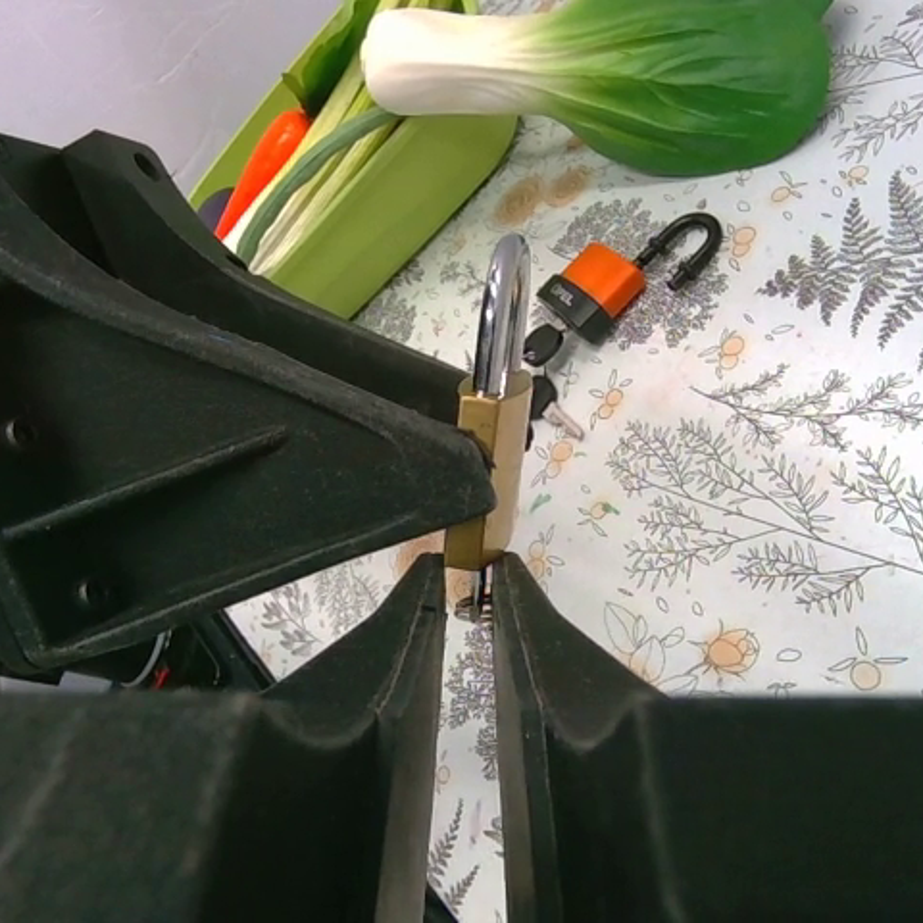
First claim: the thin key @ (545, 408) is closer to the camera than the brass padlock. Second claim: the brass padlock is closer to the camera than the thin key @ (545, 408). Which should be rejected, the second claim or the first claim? the first claim
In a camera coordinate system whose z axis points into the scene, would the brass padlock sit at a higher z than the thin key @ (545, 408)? no
